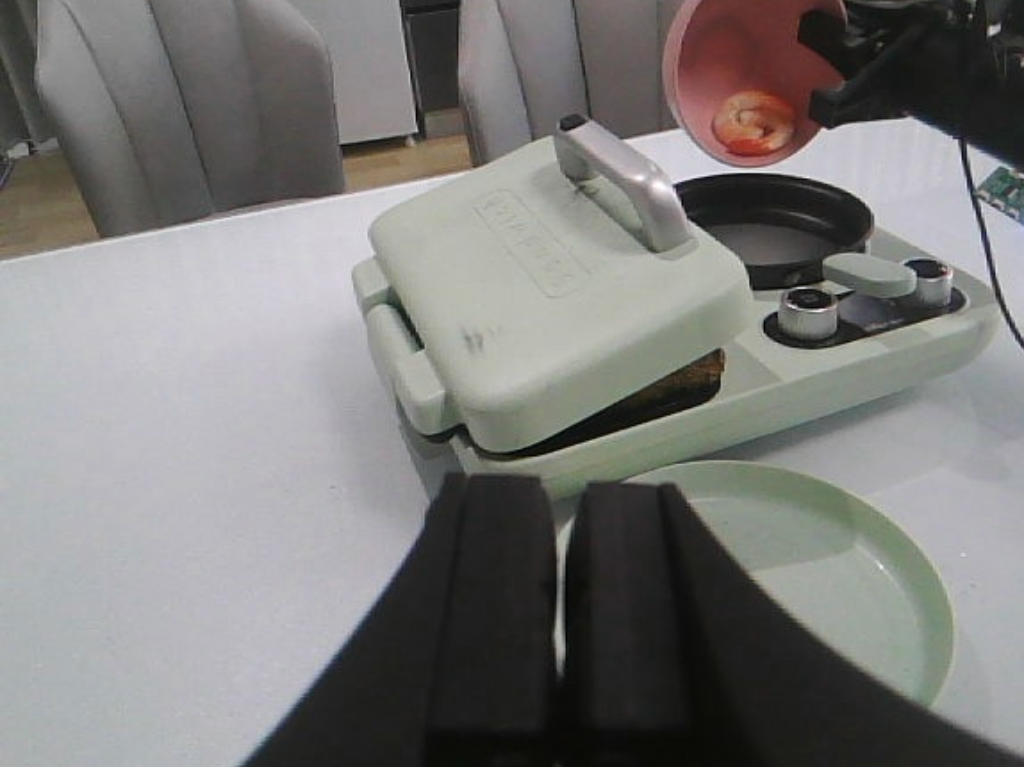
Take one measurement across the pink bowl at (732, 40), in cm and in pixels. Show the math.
Real span ≈ 10.7 cm
Opposite edges: (665, 54), (827, 63)
Span in the image = √((827 − 665)² + (63 − 54)²) = 162 px
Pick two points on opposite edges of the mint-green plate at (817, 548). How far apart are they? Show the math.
Real span ≈ 14.9 cm
Opposite edges: (715, 462), (950, 659)
Span in the image = √((950 − 715)² + (659 − 462)²) = 307 px
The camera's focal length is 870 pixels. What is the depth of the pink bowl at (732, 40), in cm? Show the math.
Distance = focal length × real span / span in the image = 870 × 10.7 / 162 = 57.5 cm
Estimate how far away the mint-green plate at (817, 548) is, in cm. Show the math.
Distance = focal length × real span / span in the image = 870 × 14.9 / 307 = 42.2 cm
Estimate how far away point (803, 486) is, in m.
0.465
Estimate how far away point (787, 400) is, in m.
0.488
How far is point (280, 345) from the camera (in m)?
0.664
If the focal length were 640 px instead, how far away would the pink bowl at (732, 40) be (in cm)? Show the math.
Distance = focal length × real span / span in the image = 640 × 10.7 / 162 = 42.3 cm
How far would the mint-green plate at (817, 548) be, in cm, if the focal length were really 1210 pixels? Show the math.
Distance = focal length × real span / span in the image = 1210 × 14.9 / 307 = 58.7 cm
